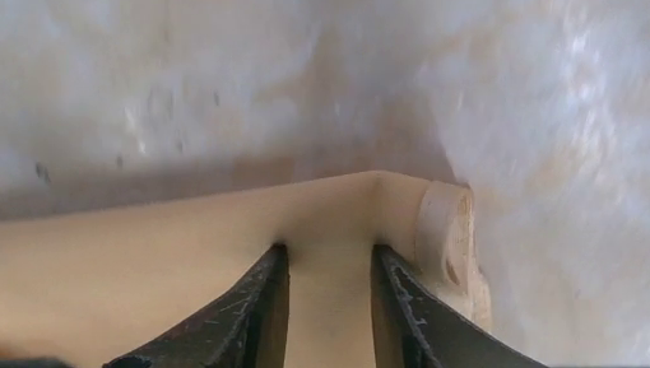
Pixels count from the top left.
What's the range from the camera to point column 60, row 130?
A. 15.9 cm
B. 33.1 cm
C. 69.2 cm
A. 15.9 cm
Point column 502, row 166: less than 7 cm from camera?
A. Yes
B. No
B. No
depth of point column 451, row 298
A. 4.4 cm
B. 14.4 cm
C. 9.7 cm
D. 6.5 cm
B. 14.4 cm
